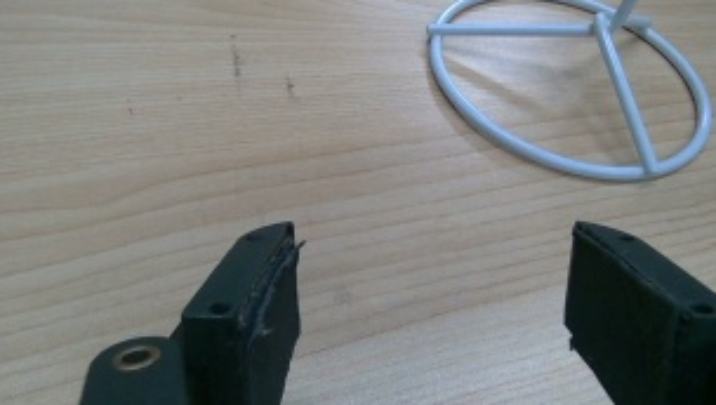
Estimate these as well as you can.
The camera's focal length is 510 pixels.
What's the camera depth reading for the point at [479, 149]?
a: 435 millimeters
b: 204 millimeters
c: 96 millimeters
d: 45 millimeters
b
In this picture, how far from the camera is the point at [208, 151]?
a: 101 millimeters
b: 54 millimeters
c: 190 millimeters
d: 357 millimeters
c
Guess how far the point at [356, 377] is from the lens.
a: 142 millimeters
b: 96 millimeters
a
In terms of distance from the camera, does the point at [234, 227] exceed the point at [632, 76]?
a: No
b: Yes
a
